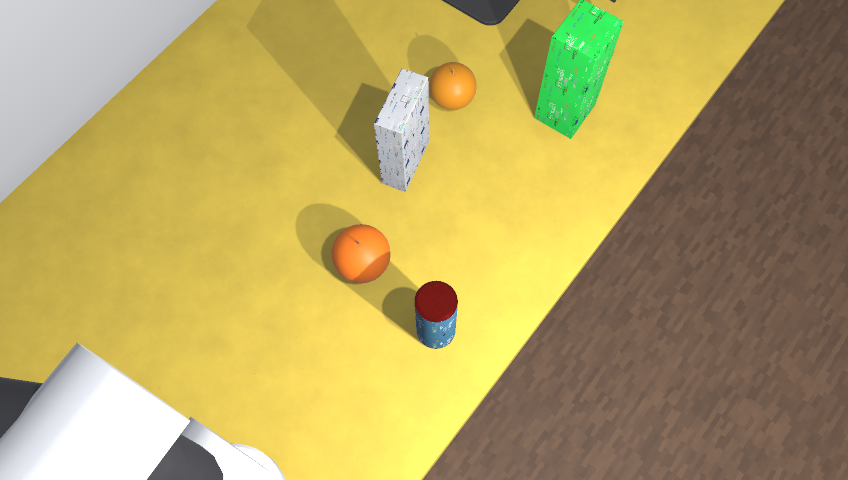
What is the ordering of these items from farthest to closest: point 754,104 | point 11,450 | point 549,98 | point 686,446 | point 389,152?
1. point 754,104
2. point 686,446
3. point 549,98
4. point 389,152
5. point 11,450

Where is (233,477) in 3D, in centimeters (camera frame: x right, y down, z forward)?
(-19.5, 24.3, 83.9)

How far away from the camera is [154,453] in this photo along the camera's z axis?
0.614 metres

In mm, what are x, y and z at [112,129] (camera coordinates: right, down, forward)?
(-473, -168, 1242)

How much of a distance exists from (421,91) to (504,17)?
32.2cm

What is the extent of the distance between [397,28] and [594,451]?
94.3 cm

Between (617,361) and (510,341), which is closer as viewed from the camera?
(510,341)

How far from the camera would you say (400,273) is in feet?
3.769

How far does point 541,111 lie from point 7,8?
0.723m

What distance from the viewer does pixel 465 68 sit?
3.954 ft

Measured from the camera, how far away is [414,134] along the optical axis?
1112 mm

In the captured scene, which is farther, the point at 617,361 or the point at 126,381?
the point at 617,361

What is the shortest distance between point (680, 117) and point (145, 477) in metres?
0.934

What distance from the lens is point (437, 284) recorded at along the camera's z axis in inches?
39.38

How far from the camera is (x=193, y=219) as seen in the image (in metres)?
1.184

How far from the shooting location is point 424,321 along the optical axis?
0.998 m

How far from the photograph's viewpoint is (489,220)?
1.178 m

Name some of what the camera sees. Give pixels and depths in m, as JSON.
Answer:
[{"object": "box", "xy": [576, 67], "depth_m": 1.073}]
